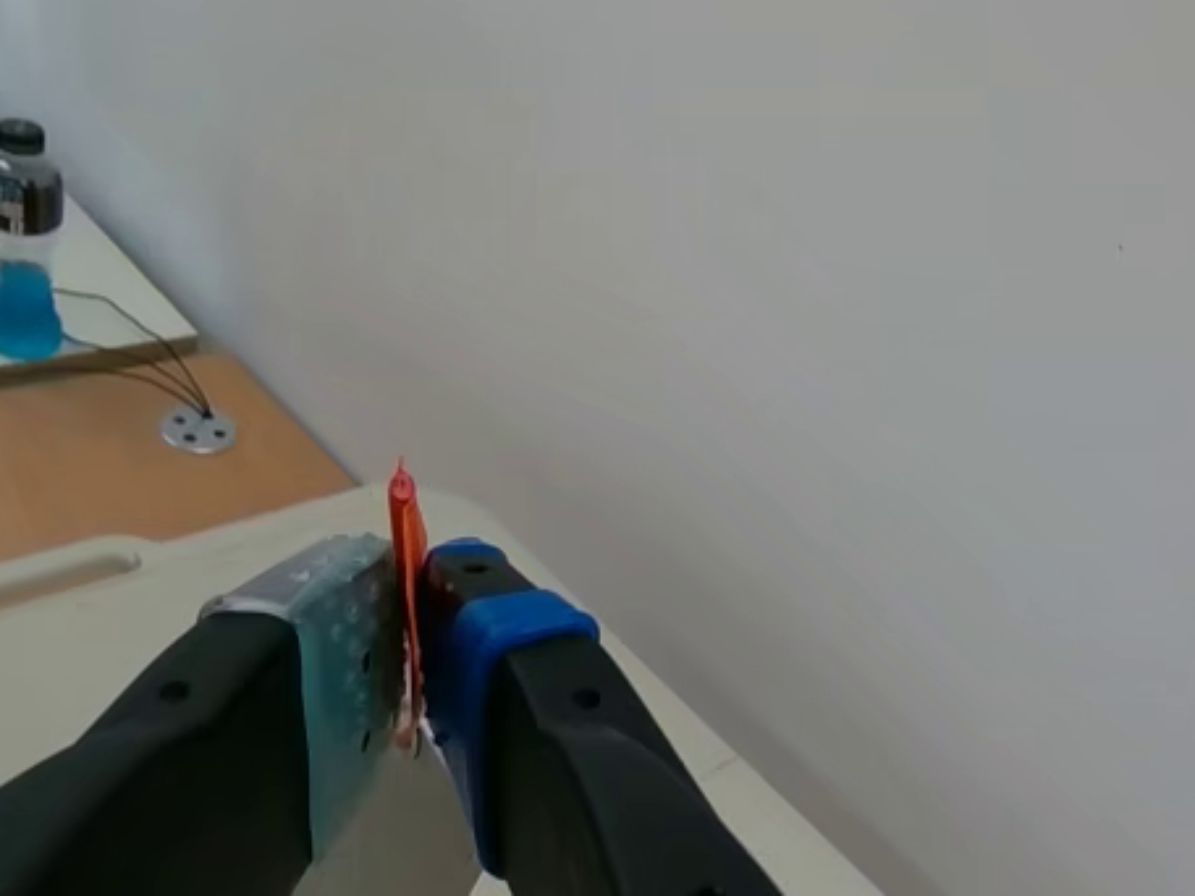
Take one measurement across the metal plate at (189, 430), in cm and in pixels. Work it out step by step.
Physical size: about 6.9 cm
Edge pixels: (160, 427), (233, 435)
Size in the image = sqrt((233 - 160)^2 + (435 - 427)^2) = 73 px
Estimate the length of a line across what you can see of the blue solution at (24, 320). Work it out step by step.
Physical size: about 9.2 cm
Edge pixels: (24, 263), (24, 360)
Size in the image = 360 - 263 = 97 px
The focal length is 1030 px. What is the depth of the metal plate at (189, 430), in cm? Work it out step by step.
Depth = focal length * physical size / size in the image = 1030 * 6.9 / 73 = 97.4 cm
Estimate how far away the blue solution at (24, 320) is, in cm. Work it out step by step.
Depth = focal length * physical size / size in the image = 1030 * 9.2 / 97 = 97.7 cm
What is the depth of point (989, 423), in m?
0.56
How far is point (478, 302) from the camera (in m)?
0.82
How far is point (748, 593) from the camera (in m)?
0.71
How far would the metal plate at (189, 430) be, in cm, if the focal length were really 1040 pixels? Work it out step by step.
Depth = focal length * physical size / size in the image = 1040 * 6.9 / 73 = 98.3 cm
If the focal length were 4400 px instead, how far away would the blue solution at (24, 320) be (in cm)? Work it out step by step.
Depth = focal length * physical size / size in the image = 4400 * 9.2 / 97 = 417.3 cm
